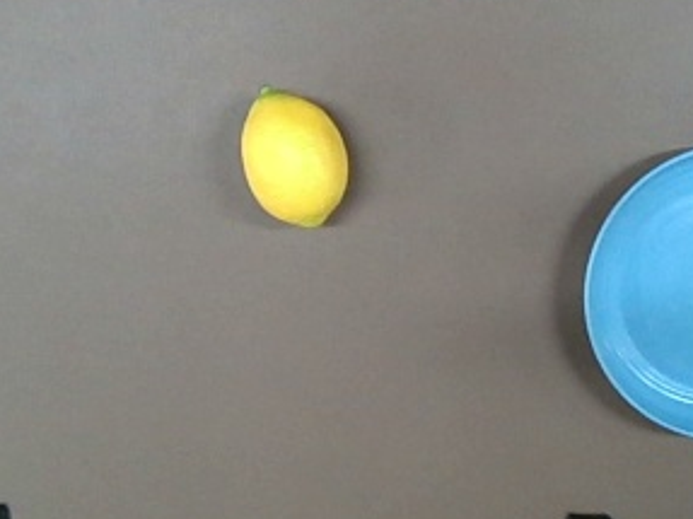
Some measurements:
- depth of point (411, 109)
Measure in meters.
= 0.622
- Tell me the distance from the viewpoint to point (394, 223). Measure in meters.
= 0.634
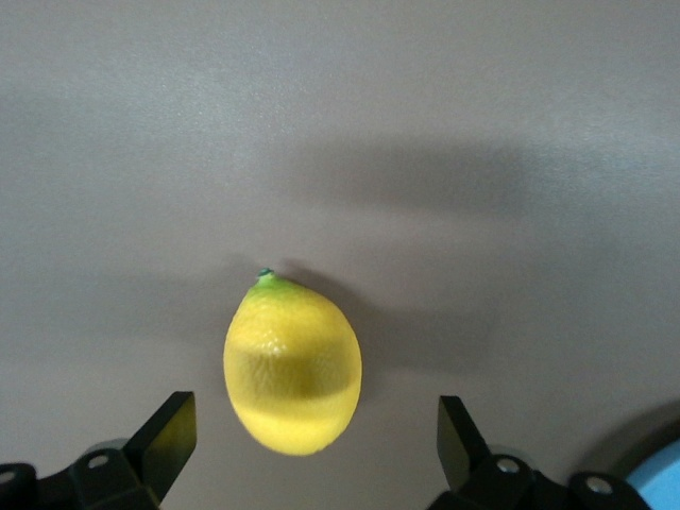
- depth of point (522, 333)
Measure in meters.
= 0.229
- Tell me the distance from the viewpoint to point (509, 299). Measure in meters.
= 0.224
